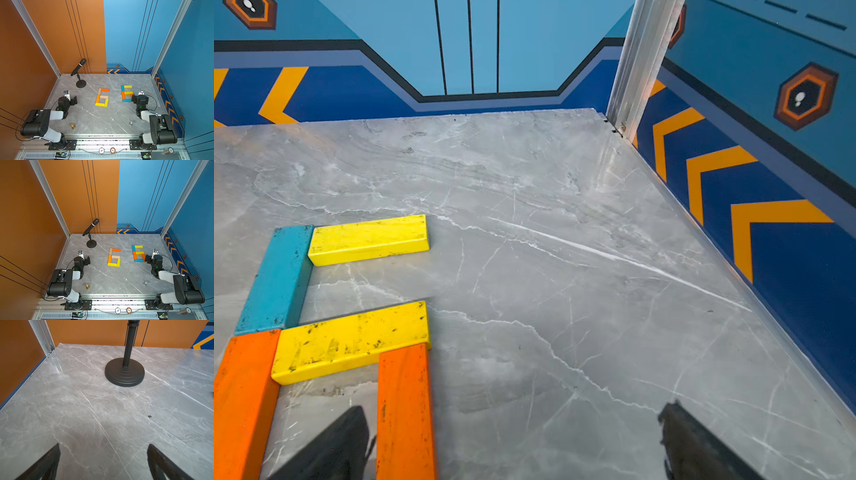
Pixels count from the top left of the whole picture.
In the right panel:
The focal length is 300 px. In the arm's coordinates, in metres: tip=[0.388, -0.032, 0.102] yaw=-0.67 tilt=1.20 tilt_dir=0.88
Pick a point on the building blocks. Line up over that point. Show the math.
Building blocks: pixel (353, 343)
Where the gripper would land: (508, 471)
Gap right in the image ≈ -0.099 m
Gap up in the image ≈ 0.058 m
Image right, in the arm's axes = (cos(yaw), sin(yaw)) = (cos(-0.67), sin(-0.67)) = (0.784, -0.621)
Image up, in the arm's axes = (-sin(yaw), cos(yaw)) = (0.621, 0.784)
Move = gap right × image right + gap up × image up = -0.099 × (0.784, -0.621) + 0.058 × (0.621, 0.784) = (-0.042, 0.107) m
New position = tip + move = (0.388, -0.032) + (-0.042, 0.107) = (0.346, 0.075) m
Distance to move = √((-0.042)² + 0.107²) = 0.115 m
Already lined up (within 0.02 m)? 0.115 ≥ 0.02, so no
